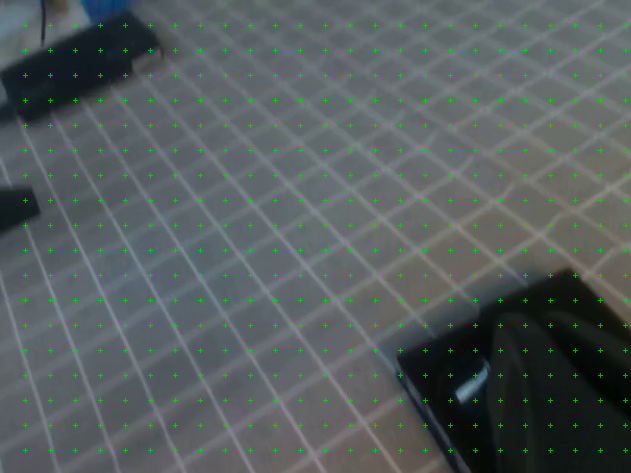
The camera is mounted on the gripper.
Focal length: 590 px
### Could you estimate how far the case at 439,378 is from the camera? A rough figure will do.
Maybe 15 inches.

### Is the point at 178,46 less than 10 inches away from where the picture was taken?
No

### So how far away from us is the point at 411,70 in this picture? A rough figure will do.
Looks like 25 inches.

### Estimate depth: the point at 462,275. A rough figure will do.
18 inches or so.

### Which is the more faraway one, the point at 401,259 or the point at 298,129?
That's the point at 298,129.

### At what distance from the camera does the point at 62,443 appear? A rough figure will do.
The depth is 17 inches.

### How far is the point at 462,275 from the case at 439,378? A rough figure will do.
Straight line: 4 inches.

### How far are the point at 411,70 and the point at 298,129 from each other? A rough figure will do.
Around 6 inches.

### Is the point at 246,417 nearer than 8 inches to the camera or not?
No

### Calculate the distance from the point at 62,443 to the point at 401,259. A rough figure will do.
Straight line: 11 inches.

